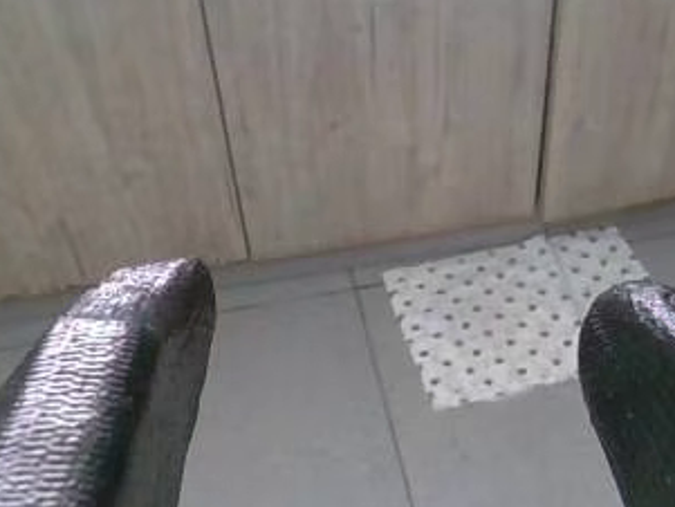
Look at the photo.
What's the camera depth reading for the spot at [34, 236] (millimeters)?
1173 millimeters
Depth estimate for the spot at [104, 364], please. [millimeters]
71 millimeters
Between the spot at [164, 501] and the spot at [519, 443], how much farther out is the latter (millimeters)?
956 millimeters
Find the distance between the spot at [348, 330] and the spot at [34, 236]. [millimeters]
422 millimeters
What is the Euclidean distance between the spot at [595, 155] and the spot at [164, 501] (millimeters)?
1186 millimeters
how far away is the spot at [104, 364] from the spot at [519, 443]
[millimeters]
1010 millimeters
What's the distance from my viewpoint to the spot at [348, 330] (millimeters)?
1178 millimeters
